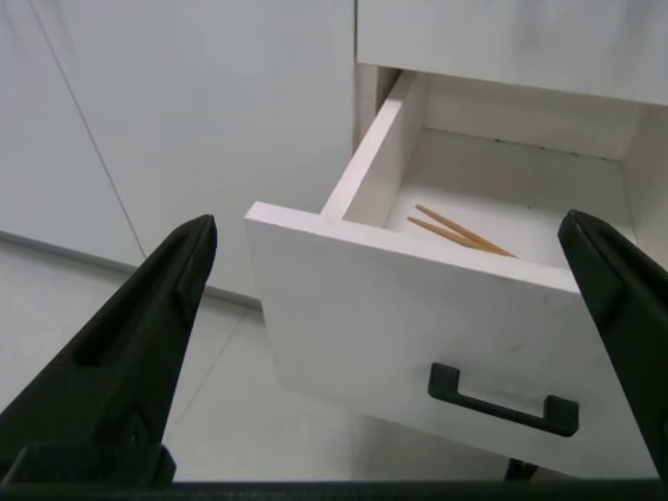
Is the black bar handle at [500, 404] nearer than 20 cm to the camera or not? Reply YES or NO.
NO

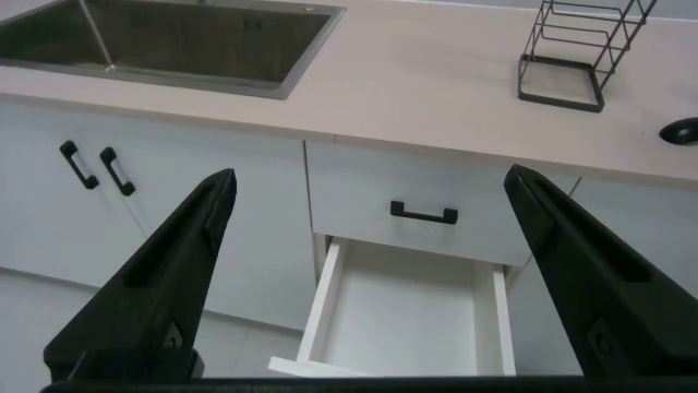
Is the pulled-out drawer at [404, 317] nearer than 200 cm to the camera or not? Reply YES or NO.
YES

